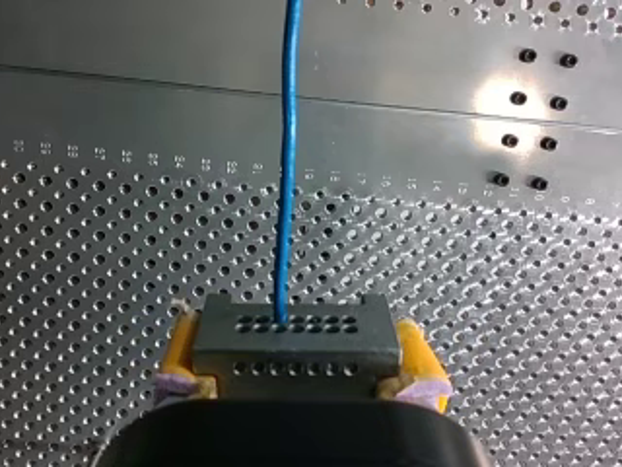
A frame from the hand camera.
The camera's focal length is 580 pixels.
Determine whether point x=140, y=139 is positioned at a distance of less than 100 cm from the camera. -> yes
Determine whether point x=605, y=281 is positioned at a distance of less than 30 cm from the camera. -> no
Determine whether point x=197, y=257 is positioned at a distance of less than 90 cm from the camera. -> yes
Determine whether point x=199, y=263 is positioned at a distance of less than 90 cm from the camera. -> yes
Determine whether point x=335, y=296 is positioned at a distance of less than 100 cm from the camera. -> yes
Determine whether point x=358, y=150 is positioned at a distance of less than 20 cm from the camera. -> no
